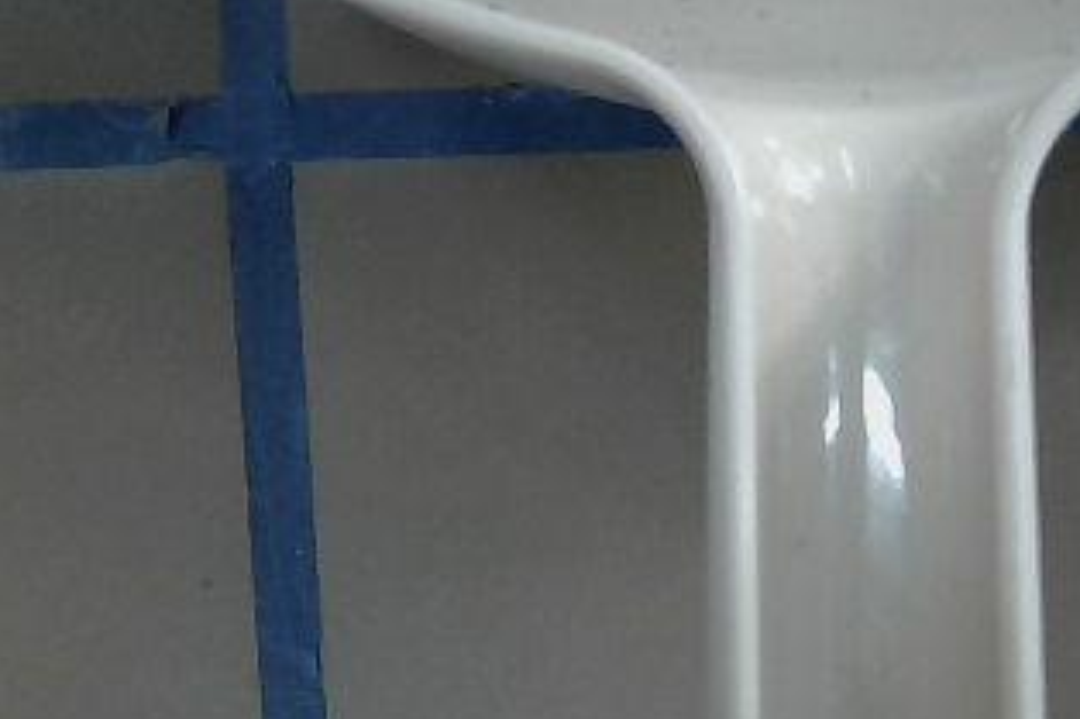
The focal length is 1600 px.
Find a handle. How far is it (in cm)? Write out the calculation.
Location: (878, 586)
Edges: (714, 699), (1041, 693)
Span in the image = √((1041 − 714)² + (699 − 693)²) = 327 px
Physical span ≈ 3.0 cm
Distance = focal length × physical span / span in the image = 1600 × 3.0 / 327 = 14.7 cm
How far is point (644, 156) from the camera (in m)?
0.237
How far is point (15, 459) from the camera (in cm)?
24.7
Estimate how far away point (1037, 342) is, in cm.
23.8
